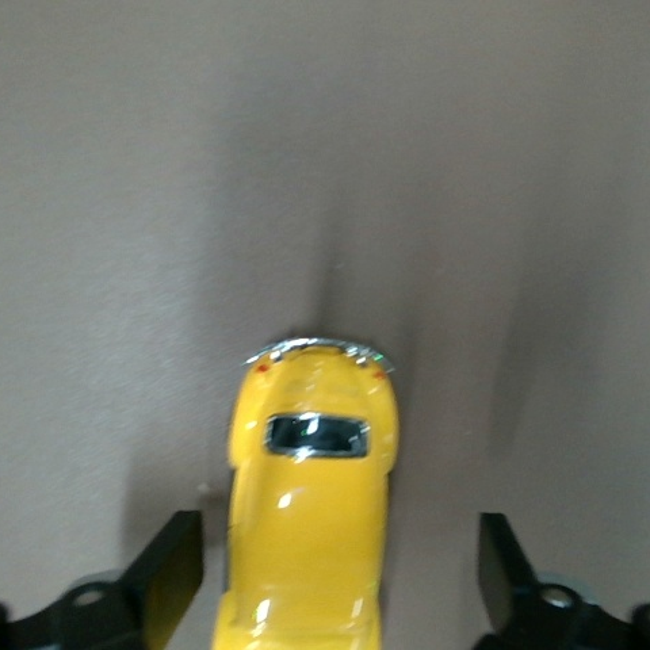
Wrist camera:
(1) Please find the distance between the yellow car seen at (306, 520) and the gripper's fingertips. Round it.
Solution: 4 centimetres
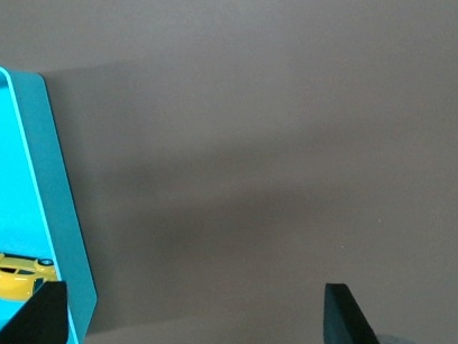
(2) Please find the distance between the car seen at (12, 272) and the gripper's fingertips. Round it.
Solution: 44 centimetres
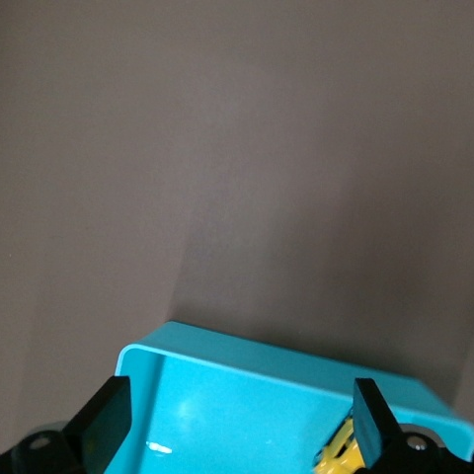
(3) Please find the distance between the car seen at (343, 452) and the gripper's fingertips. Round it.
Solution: 30 centimetres
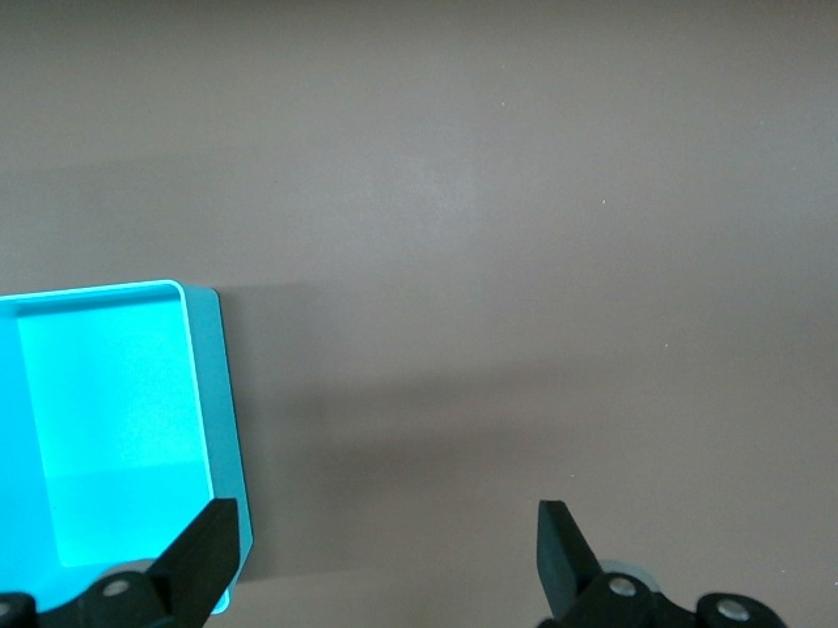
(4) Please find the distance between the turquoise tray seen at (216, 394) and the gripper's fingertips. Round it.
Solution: 39 centimetres
